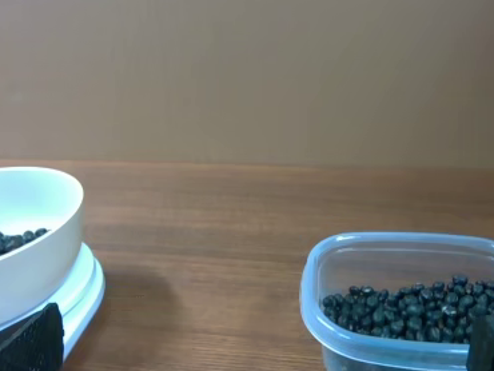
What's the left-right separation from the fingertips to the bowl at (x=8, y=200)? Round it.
24 centimeters left

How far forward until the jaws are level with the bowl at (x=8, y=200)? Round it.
27 centimeters

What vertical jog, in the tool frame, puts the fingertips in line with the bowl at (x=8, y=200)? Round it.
11 centimeters down

